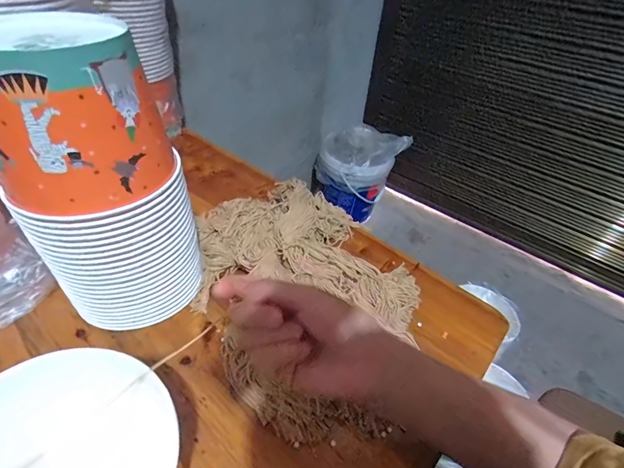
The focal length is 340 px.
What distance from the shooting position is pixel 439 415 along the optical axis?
0.30 meters

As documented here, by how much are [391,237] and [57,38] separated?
4.929ft

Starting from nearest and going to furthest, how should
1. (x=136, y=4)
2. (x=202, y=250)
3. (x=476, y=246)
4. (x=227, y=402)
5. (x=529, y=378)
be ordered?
(x=227, y=402) → (x=202, y=250) → (x=136, y=4) → (x=529, y=378) → (x=476, y=246)

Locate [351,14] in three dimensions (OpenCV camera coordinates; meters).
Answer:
(0.153, -0.841, 1.317)

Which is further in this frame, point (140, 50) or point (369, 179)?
point (369, 179)

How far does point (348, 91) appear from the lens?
144.6 centimetres

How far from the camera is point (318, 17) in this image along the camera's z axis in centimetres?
127.3

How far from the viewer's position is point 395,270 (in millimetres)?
507

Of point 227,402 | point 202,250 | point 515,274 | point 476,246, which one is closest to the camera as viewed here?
point 227,402

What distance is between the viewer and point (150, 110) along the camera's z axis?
32.9 centimetres

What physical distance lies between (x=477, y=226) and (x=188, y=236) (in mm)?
1623

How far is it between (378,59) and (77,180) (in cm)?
143.6

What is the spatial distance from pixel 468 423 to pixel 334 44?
4.425 ft

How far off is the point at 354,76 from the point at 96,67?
1391 mm

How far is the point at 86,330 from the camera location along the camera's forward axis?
42.5 centimetres

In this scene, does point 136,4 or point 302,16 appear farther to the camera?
point 302,16

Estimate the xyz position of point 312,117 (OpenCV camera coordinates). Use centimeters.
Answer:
(0.4, -55.6, 163.0)

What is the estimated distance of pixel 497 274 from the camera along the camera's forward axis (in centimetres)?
141.3

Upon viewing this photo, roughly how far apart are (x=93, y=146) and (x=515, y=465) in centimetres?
42.6

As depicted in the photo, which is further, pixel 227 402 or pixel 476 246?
pixel 476 246

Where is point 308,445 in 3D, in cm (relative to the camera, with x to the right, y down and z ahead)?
(-0.4, 20.9, 34.0)

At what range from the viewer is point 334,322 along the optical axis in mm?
239

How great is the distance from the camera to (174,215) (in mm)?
417
